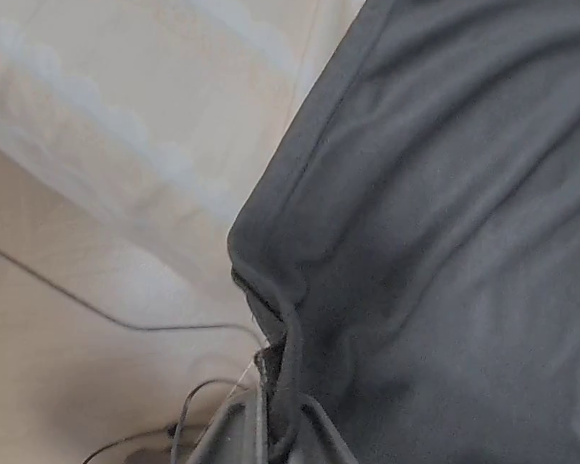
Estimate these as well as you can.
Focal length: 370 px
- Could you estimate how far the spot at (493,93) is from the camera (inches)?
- Approximately 7.7 inches.
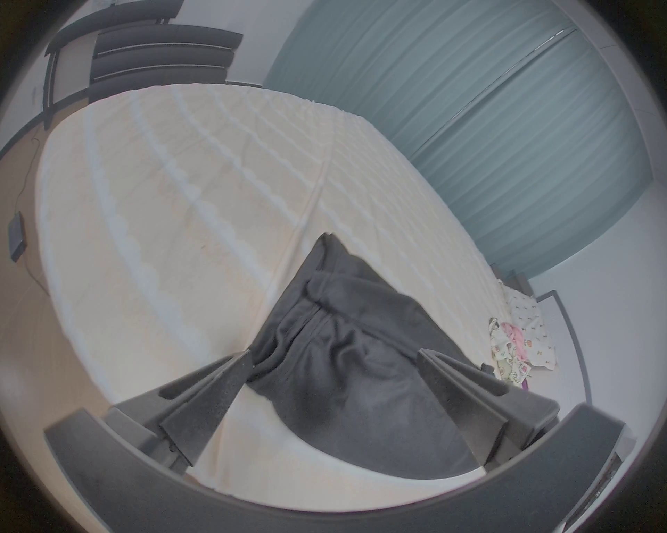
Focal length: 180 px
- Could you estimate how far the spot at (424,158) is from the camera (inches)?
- Approximately 49.4 inches.
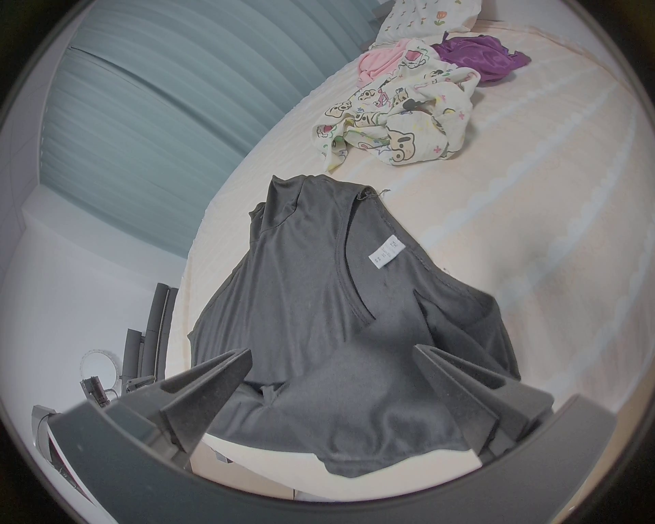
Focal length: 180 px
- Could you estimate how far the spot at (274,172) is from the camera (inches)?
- Approximately 18.5 inches.
